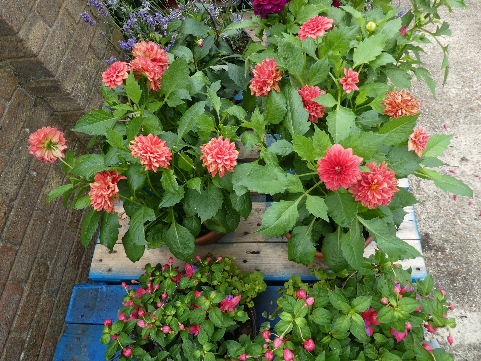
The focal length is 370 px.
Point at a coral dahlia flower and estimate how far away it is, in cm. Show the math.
Location: (375, 186)
Opposite edges: (360, 201), (390, 170)
Size in the image = √((390 - 360)² + (201 - 170)²) = 43 px
True size ≈ 7.1 cm
Depth = focal length × true size / size in the image = 370 × 7.1 / 43 = 61.1 cm
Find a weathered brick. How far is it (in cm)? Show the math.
Location: (28, 249)
Opposite edges: (16, 282), (41, 215)
Size in the image = √((41 - 16)² + (282 - 215)²) = 72 px
True size ≈ 18.3 cm
Depth = focal length × true size / size in the image = 370 × 18.3 / 72 = 94.0 cm
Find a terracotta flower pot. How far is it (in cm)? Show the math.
Location: (320, 253)
Opposite edges: (287, 239), (370, 243)
Size in the image = √((370 - 287)² + (243 - 239)²) = 83 px
True size ≈ 18.9 cm
Depth = focal length × true size / size in the image = 370 × 18.9 / 83 = 84.3 cm
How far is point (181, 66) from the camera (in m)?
0.775
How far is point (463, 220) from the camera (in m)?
1.287
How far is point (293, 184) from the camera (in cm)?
66.5
